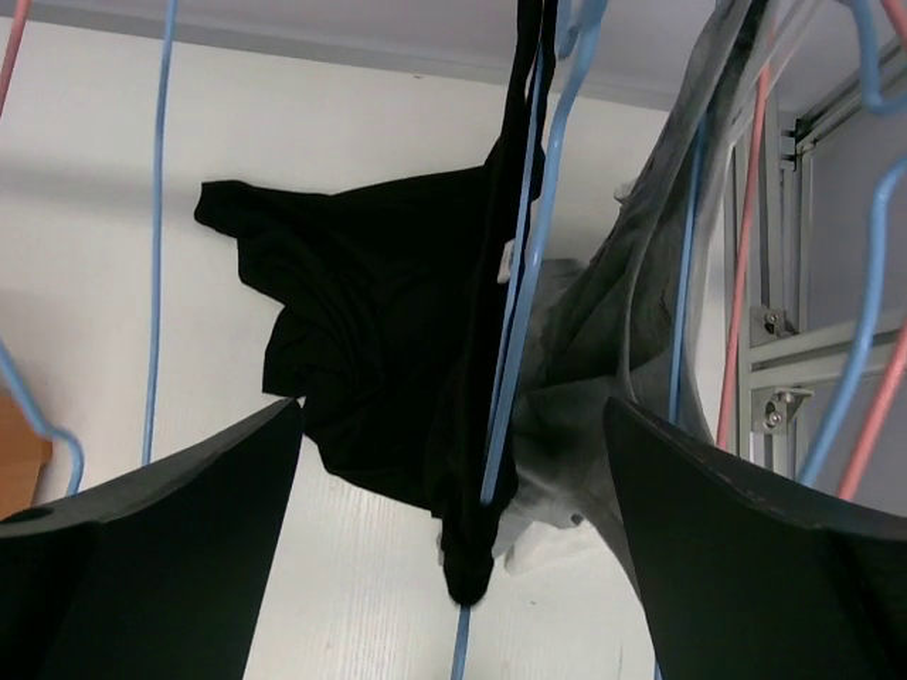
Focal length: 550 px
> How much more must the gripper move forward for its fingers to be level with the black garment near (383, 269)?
33.0 centimetres
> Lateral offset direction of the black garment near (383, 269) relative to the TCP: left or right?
Left
